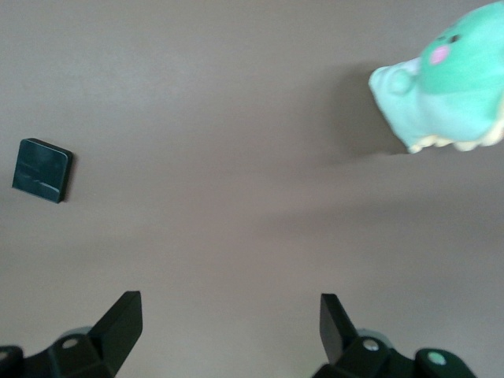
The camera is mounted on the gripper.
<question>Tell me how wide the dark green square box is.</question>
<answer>78 mm or so.</answer>
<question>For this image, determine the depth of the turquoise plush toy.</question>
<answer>Somewhere near 296 mm.</answer>
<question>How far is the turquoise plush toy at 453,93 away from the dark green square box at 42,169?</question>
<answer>Estimated: 547 mm.</answer>
